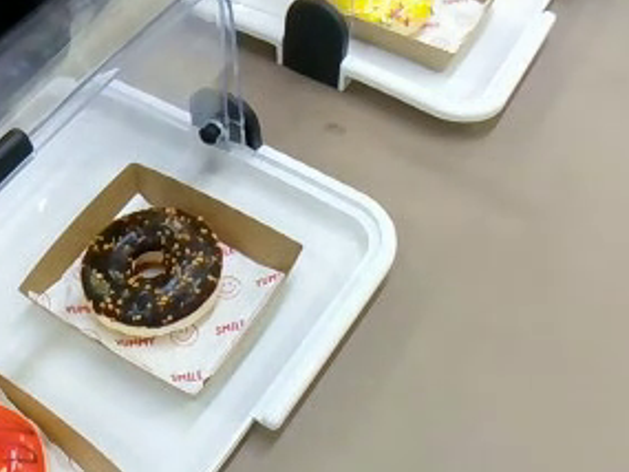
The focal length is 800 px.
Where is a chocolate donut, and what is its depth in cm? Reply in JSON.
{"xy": [153, 267], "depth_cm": 51.7}
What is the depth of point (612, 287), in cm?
53.1
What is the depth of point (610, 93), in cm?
62.0
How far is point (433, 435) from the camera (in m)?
0.489
